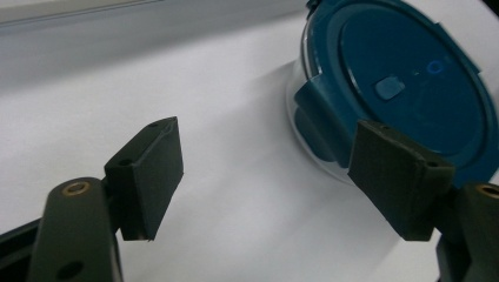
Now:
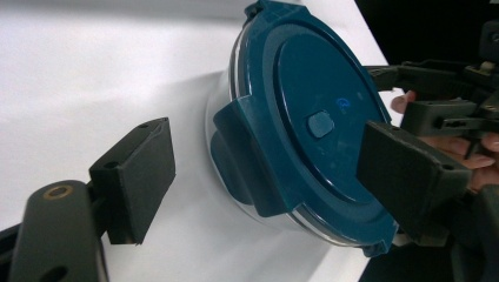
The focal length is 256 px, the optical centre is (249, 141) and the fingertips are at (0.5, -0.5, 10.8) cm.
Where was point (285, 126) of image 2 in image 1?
[354, 94]
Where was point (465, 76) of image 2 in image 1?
out of view
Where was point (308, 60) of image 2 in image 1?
[373, 33]
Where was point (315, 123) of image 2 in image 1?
[383, 88]
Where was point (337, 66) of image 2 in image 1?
[404, 32]
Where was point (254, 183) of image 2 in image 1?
[335, 144]
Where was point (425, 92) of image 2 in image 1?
out of view
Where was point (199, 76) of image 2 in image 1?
[276, 69]
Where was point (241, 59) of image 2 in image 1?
[309, 47]
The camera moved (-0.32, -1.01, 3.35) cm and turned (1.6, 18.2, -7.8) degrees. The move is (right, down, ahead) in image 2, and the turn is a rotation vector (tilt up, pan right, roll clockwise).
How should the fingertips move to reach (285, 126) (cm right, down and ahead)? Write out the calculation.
Match in image 1: (354, 94)
Lens distortion: small
Without the rotation = (354, 94) rotated by (-1.6, -18.2, 7.8) degrees = (272, 113)
Parallax in x = 272 - 285 = -13 px
Pixels from centre = 272 - 249 = 23 px
Depth = (focal length · move right - pixels from centre · move ahead) / parallax = (256 · (-0.32) - 23 · 3.35) / (-13) = (-81.92 - 77.05) / (-13) = -158.97 / (-13) = 12.2 cm
Right of the camera = (x - centre x) · depth / focal length = (285 - 249) · 12.2 / 256 = 1.7 cm
Down from the camera = (y - centre y) · depth / focal length = (126 - 141) · 12.2 / 256 = -0.7 cm
From the fingertips = (right, down, depth) - fingertips = (1.7, -0.7, 12.2) - (0.5, -0.5, 10.8) = (1.2, -0.2, 1.4) cm
Is that point where the fingertips would close? maybe
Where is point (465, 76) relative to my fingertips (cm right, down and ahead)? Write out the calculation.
Match in image 1: out of view, so can't triangulate
Depth ≈ 21.4 cm
Right of the camera = (x - centre x) · depth / focal length = (465 - 249) · 21.4 / 256 = 18.1 cm
Down from the camera = (y - centre y) · depth / focal length = (76 - 141) · 21.4 / 256 = -5.4 cm
From the fingertips = (right, down, depth) - fingertips = (18.1, -5.4, 21.4) - (0.5, -0.5, 10.8) = (17.6, -4.9, 10.6) cm
Is that point where the fingertips would close? no
